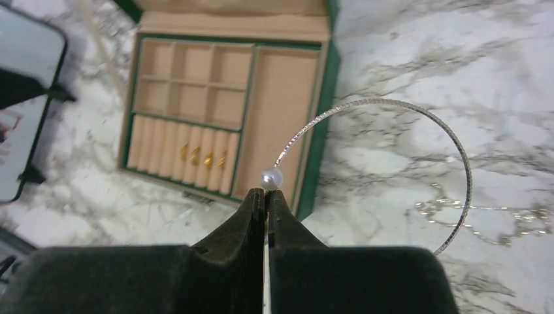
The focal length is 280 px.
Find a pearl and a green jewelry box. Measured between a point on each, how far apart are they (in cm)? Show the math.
Pearl: at (272, 178), depth ~ 14.4 cm
Green jewelry box: at (235, 65), depth ~ 29.7 cm
Offset across the image ~ 11.6 cm
Depth offset = 29.7 - 14.4 = 15.3 cm
Distance = sqrt(offset across the image**2 + depth offset**2) = sqrt(11.6**2 + 15.3**2) = 19.2 cm
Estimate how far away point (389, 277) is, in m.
0.031
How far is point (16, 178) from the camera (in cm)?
45.3
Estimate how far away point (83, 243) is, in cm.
44.2
